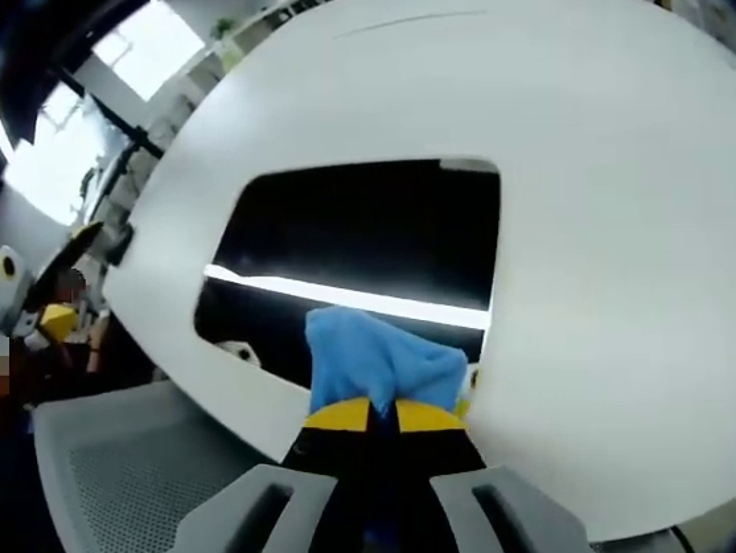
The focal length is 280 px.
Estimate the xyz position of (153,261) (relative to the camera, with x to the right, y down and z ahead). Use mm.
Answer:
(-301, -21, 307)

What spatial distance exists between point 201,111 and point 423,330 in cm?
77.6

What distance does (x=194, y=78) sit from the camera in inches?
119.06

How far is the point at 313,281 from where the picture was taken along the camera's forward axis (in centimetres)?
17.1

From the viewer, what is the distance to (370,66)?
26.9 cm

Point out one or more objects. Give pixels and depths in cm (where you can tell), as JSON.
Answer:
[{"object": "mirror", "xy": [368, 236]}, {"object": "cloth", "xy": [374, 360], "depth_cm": 11.0}]

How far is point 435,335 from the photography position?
13.0 cm

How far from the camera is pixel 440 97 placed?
20.1 cm

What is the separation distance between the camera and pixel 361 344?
114mm

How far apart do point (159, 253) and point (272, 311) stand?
0.878ft

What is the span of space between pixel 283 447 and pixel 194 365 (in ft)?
0.378

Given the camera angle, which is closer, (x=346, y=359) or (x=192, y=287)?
(x=346, y=359)

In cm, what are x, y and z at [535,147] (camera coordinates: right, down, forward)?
(11.4, -8.7, 15.0)

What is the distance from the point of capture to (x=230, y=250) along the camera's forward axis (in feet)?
0.725

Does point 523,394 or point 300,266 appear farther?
point 300,266

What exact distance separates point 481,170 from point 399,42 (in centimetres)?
28.1

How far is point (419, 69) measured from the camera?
231mm

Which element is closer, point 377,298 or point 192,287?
point 377,298
